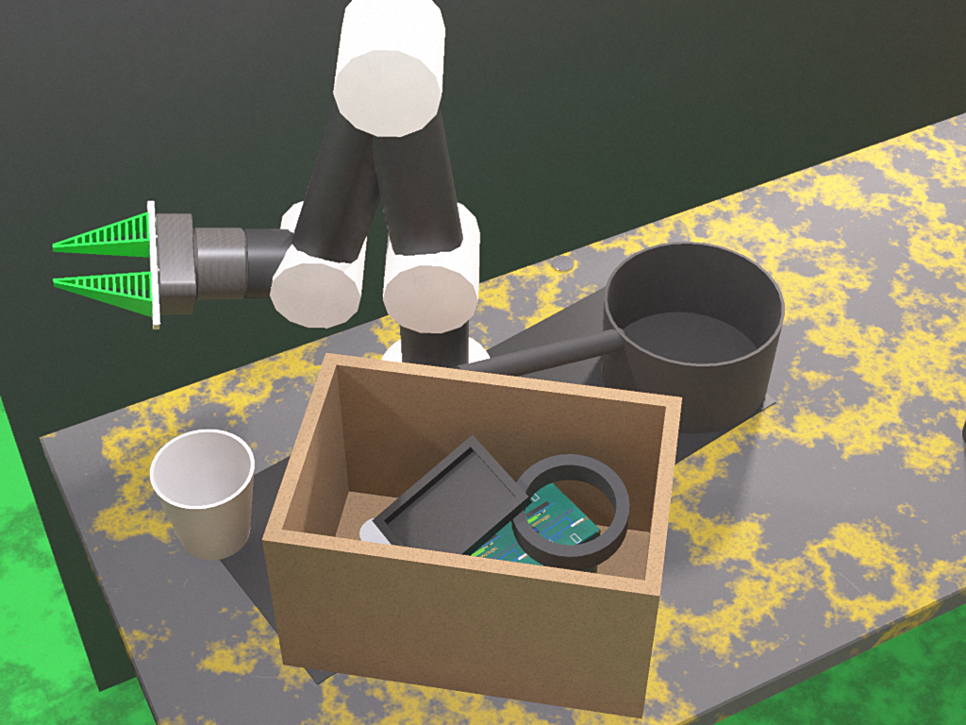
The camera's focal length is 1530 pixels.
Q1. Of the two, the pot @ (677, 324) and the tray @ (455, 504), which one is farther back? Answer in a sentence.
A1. The pot is deeper.

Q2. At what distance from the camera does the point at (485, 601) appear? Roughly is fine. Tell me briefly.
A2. 4 ft, roughly.

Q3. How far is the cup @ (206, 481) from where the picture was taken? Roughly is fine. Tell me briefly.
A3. 4 ft, roughly.

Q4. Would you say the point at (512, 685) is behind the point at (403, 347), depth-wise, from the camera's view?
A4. no

